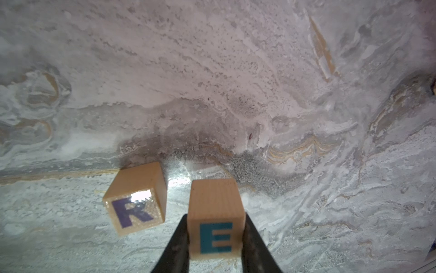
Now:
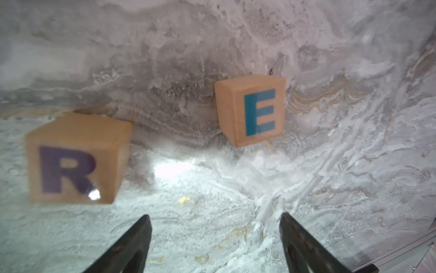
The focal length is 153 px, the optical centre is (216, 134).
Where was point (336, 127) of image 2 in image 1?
[311, 172]
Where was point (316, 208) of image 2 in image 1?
[301, 239]
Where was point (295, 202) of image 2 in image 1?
[280, 234]
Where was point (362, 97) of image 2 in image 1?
[332, 148]
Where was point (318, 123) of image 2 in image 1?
[294, 170]
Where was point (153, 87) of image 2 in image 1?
[161, 153]
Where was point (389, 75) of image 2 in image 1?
[353, 130]
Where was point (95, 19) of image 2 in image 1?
[124, 115]
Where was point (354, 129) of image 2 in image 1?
[328, 173]
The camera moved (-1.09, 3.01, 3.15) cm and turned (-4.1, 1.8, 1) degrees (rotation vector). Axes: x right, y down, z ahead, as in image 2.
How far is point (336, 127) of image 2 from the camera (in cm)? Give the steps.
Same point in image 1: (311, 172)
Lens distortion: small
Without the rotation = (311, 172) rotated by (4.1, -1.8, -1) degrees = (304, 158)
Disparity in x = 304 - 336 = -32 px
Pixels from centre = 304 - 216 = 88 px
Depth = (focal length * move right - pixels from centre * move ahead) / disparity = (153 * (-1.09) - 88 * 3.15) / (-32) = (-166.77 - 277.2) / (-32) = -443.97 / (-32) = 13.9 cm
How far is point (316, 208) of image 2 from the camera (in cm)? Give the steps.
Same point in image 1: (301, 239)
Lens distortion: small, but non-square pixels can throw off triangulation
Depth by eye: about 17.4 cm
